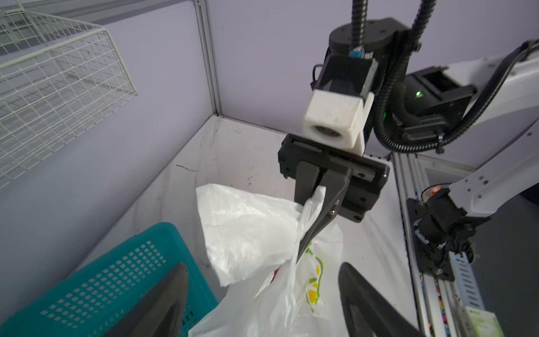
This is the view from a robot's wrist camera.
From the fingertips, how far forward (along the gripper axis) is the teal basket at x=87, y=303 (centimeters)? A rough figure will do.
14

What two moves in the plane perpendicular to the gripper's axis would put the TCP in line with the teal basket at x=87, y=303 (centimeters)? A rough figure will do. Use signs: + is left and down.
(+31, +27)

